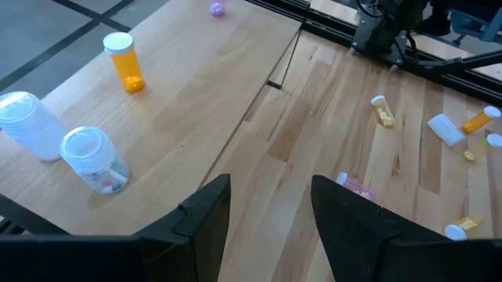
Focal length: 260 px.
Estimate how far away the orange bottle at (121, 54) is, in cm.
27.3
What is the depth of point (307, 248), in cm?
36.7
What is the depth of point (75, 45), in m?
1.679
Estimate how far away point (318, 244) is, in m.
0.372
